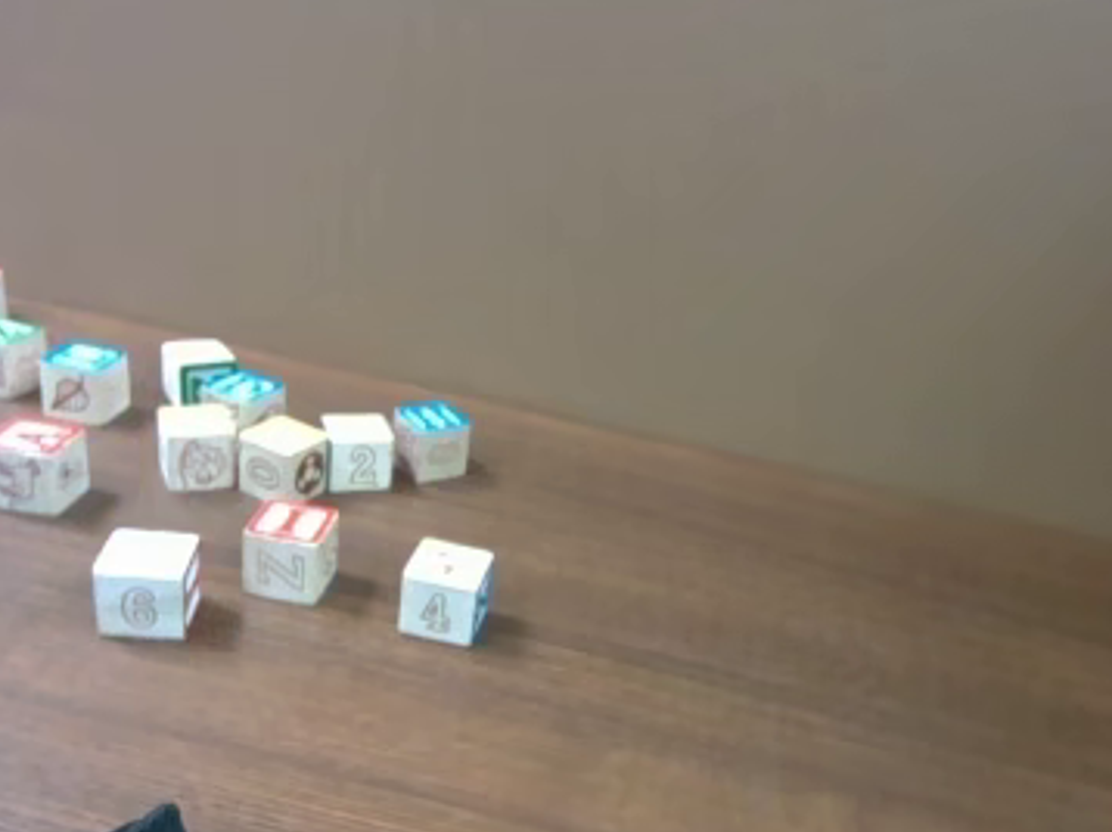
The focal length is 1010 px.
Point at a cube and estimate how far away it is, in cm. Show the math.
Position in the image: (144, 566)
Opposite edges: (147, 532), (147, 637)
Apparent span = 637 - 532 = 105 px
Physical span: about 3.9 cm
Distance from the camera = focal length * physical span / apparent span = 1010 * 3.9 / 105 = 37.5 cm
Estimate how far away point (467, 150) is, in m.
0.57
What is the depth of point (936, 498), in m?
0.64
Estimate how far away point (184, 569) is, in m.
0.37
